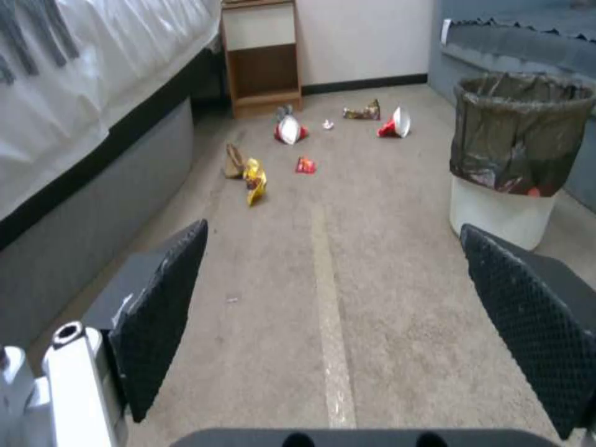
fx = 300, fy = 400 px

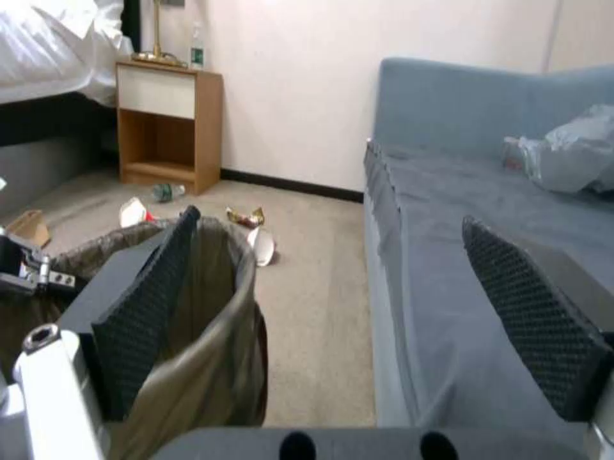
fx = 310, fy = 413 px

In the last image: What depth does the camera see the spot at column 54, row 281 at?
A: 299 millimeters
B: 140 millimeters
A
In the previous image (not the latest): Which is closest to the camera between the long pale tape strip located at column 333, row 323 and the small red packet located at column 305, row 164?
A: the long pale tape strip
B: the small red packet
A
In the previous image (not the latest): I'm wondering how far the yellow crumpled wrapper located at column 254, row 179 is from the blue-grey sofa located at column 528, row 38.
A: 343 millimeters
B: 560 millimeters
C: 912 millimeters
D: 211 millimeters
C
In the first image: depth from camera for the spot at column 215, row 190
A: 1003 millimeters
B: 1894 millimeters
A
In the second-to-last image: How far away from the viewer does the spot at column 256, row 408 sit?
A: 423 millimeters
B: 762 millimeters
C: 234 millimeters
A
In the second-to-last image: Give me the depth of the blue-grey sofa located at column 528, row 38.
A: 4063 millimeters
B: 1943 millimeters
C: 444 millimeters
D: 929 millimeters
D
